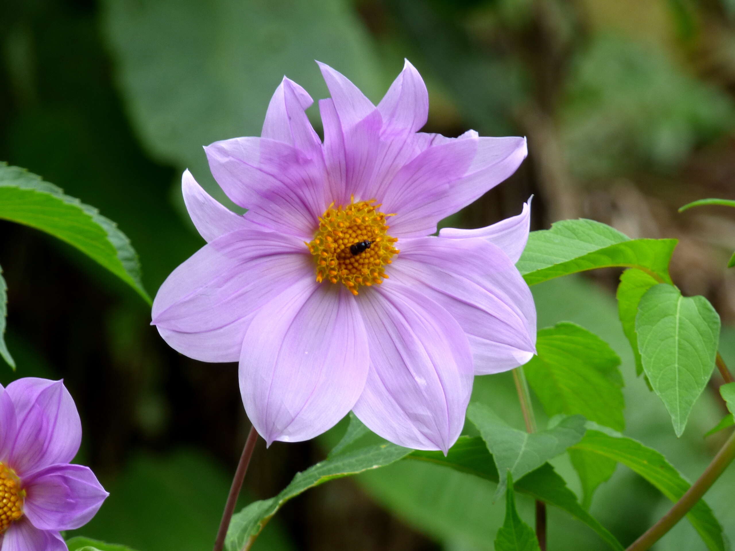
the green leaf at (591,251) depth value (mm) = 325
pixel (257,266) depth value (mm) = 332
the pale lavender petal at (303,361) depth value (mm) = 332
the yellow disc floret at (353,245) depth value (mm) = 348
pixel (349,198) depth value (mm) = 356
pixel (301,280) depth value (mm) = 350
